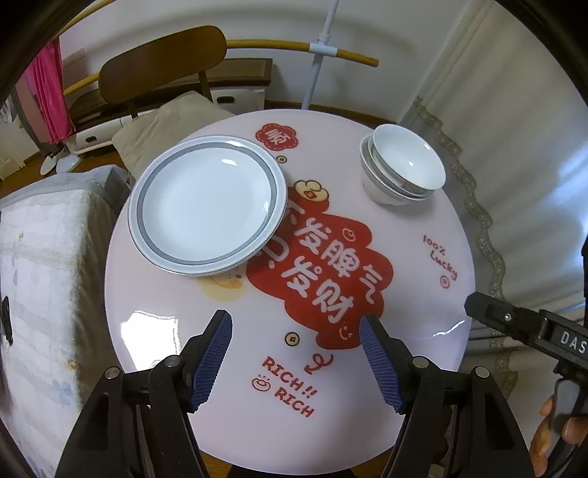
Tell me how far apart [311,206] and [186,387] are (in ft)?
1.03

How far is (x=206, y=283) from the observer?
0.29m

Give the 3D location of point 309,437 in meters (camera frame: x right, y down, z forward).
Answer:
(0.017, 0.246, 0.240)

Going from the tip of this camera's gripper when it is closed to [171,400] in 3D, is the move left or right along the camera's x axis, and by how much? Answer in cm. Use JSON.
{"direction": "left", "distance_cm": 3.9}

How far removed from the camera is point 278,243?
0.32m

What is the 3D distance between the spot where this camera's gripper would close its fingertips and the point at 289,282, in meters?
0.18

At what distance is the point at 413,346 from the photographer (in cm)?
30.1

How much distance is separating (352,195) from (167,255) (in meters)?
0.30

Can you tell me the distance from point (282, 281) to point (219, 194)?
0.16 meters

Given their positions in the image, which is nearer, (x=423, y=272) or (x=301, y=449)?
(x=301, y=449)

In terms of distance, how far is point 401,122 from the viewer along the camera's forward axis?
1397mm

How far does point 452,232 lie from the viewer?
38.9 cm

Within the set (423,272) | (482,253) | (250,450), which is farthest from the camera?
(482,253)

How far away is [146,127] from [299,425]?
0.98m

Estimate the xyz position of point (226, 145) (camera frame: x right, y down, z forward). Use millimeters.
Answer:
(-114, -178, 332)

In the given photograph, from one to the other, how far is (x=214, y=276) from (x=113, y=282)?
0.541 ft

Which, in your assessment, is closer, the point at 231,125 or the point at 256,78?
the point at 231,125

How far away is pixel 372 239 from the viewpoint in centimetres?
34.7

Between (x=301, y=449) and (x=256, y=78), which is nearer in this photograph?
(x=301, y=449)

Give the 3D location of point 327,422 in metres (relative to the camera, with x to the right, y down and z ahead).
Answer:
(0.041, 0.226, 0.252)

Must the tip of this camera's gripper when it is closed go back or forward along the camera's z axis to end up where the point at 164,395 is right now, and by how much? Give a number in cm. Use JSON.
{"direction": "back", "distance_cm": 7.5}

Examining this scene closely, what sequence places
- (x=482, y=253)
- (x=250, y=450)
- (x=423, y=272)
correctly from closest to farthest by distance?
(x=250, y=450), (x=423, y=272), (x=482, y=253)

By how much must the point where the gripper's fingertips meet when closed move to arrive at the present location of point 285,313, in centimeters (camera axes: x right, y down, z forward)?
(-1.4, 4.0, 16.3)

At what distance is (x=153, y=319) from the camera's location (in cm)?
25.9

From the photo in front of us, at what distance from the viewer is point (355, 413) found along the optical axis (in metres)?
0.26

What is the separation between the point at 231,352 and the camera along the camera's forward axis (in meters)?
0.27

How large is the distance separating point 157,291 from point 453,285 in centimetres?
47.8
